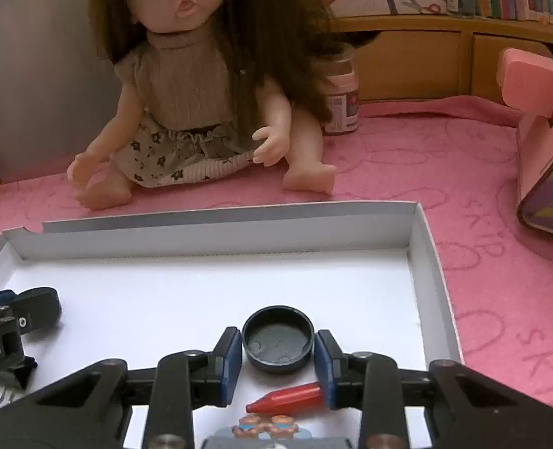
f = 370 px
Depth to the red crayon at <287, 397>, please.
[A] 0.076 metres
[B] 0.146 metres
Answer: B
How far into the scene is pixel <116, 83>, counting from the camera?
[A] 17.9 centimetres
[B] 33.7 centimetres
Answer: B
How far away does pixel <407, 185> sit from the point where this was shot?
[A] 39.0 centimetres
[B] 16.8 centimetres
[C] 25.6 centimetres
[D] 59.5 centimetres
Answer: C
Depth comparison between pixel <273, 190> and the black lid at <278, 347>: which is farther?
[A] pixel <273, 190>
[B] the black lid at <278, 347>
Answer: A
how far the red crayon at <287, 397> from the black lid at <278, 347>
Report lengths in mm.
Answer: 23 millimetres
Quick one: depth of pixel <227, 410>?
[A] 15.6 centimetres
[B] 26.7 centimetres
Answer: A
